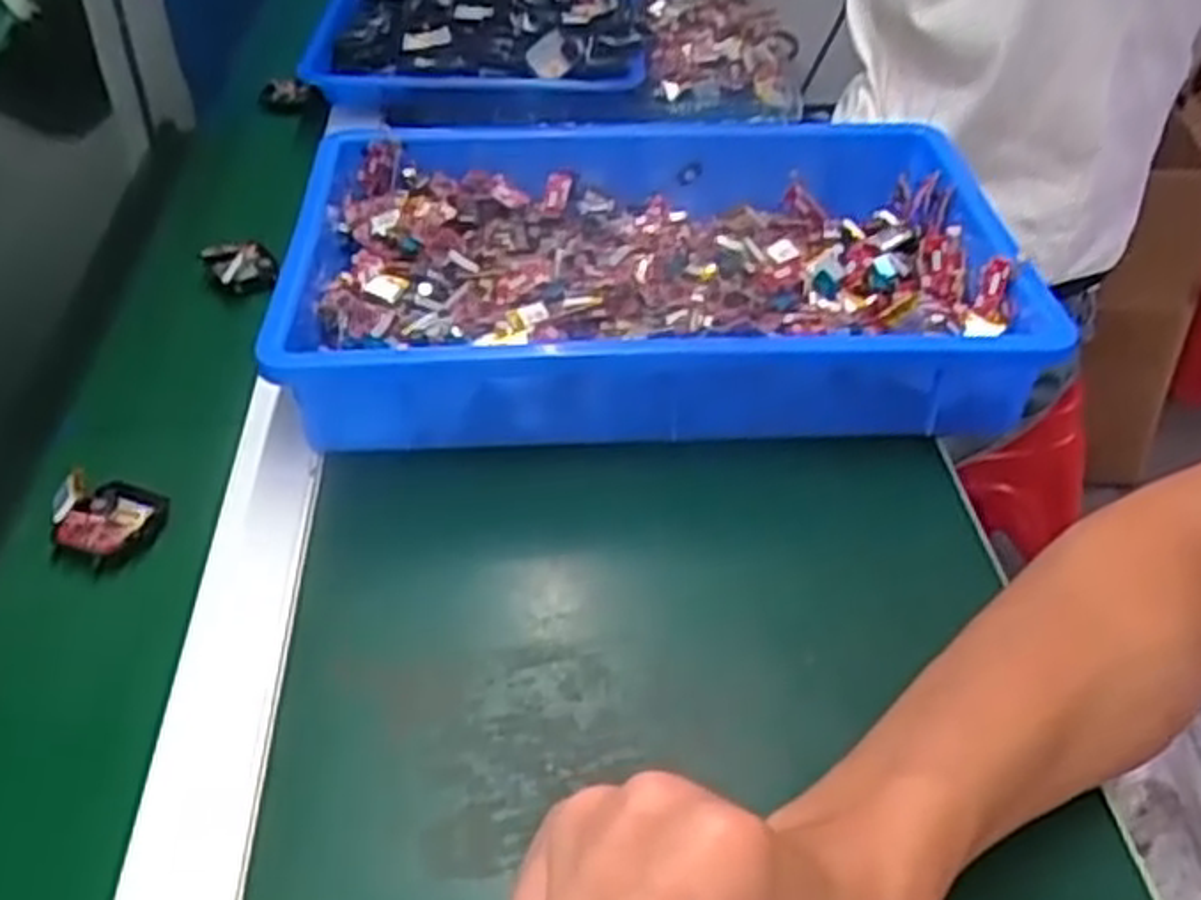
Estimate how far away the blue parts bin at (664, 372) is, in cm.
63.2
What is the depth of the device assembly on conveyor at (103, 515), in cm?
52.0
